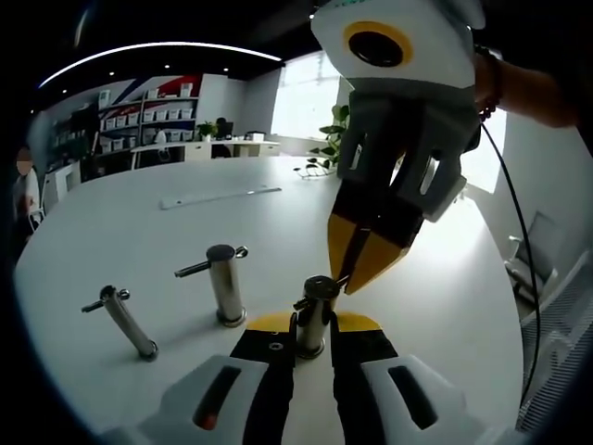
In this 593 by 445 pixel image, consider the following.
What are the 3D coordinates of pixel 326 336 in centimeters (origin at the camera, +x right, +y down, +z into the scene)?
(1.5, 9.1, 14.3)

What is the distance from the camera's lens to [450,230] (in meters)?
0.427

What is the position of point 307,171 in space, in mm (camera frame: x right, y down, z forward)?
(-7, -211, 758)

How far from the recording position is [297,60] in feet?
9.912

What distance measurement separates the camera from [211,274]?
11.3 cm

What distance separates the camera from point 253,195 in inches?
16.72

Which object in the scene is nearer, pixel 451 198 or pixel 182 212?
pixel 451 198

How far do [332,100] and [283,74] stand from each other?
66.72 inches

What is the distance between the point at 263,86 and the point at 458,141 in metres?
5.207

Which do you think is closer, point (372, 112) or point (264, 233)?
point (372, 112)

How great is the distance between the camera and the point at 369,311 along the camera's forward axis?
16.7 cm

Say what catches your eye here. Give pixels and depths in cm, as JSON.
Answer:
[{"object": "short stub", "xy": [301, 304], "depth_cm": 10.0}]

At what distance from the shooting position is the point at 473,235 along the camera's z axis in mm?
423

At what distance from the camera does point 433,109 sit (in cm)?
7.4

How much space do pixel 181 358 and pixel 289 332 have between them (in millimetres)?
93

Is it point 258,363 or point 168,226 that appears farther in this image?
point 168,226

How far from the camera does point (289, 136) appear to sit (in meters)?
3.587

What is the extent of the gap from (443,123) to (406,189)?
0.042m
